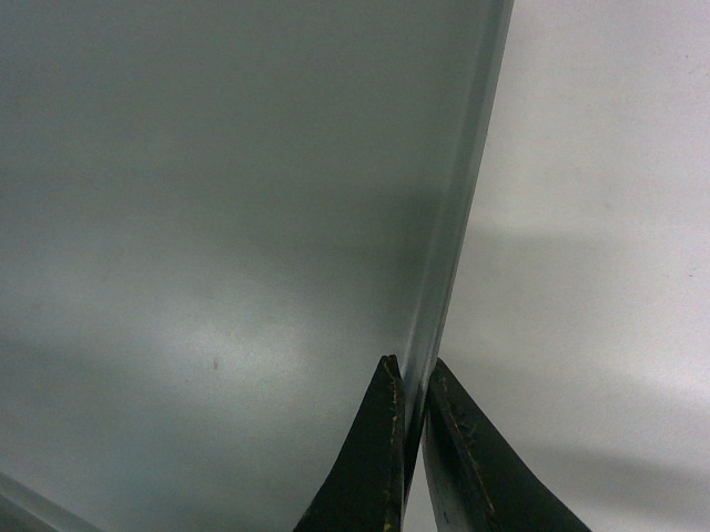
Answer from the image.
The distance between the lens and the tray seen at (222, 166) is 5.4 in.
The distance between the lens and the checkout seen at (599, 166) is 6.5 in.
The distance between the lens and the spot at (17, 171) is 6.8 in.
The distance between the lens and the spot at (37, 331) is 6.0 in.
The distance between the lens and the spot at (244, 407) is 4.7 in.
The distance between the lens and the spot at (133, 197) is 5.9 in.
